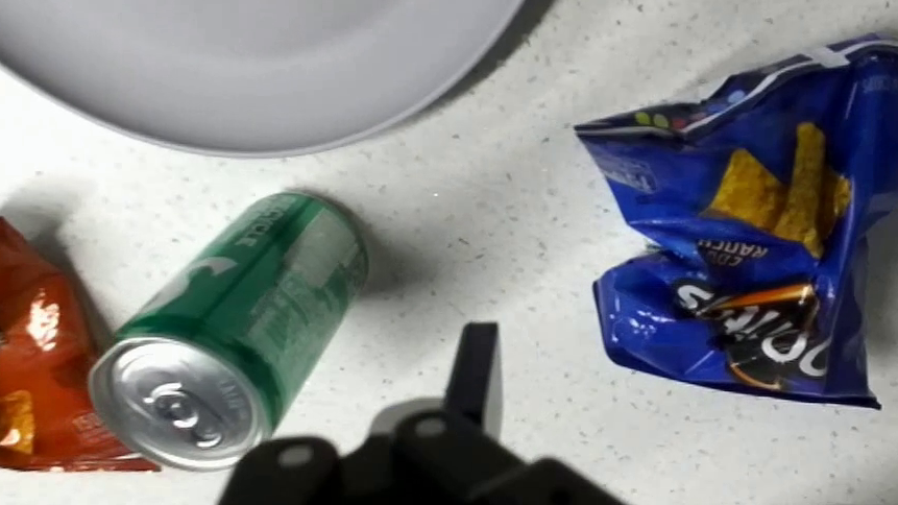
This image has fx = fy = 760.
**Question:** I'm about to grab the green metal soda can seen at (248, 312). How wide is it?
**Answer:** 5.4 cm

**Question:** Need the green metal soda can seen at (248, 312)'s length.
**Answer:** 11.0 cm

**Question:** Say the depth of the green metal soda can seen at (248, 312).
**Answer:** 24.0 cm

